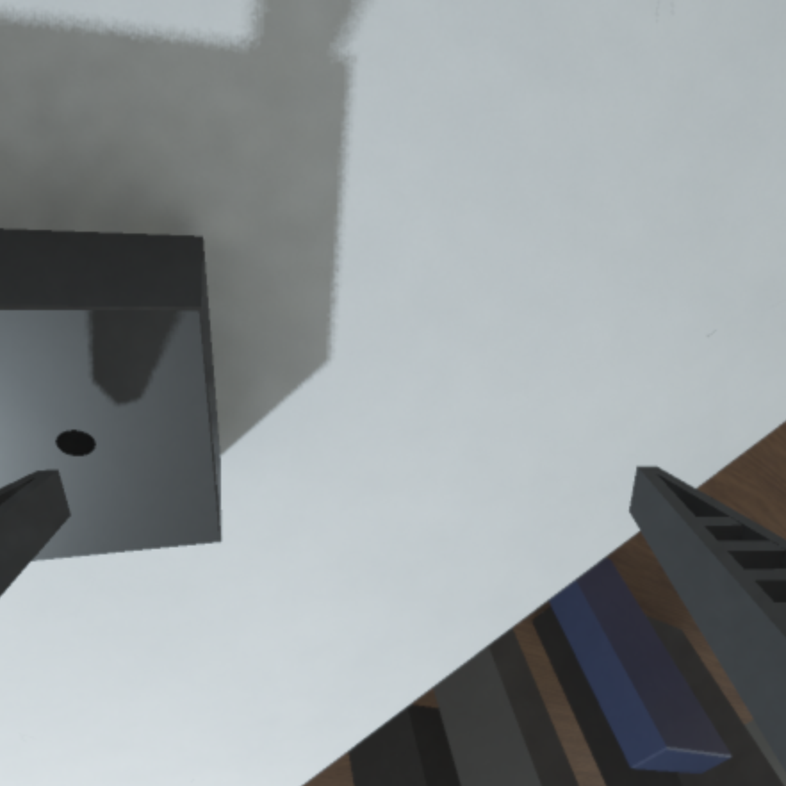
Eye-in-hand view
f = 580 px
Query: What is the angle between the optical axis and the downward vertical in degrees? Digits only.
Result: 40
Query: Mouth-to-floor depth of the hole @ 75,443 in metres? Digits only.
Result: 0.005
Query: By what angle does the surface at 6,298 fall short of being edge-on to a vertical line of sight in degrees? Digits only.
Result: 2
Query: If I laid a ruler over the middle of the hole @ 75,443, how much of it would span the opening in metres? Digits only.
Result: 0.007
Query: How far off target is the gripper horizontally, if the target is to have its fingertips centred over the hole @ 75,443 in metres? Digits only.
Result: 0.052
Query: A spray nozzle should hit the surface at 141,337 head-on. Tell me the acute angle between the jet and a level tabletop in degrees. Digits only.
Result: 90
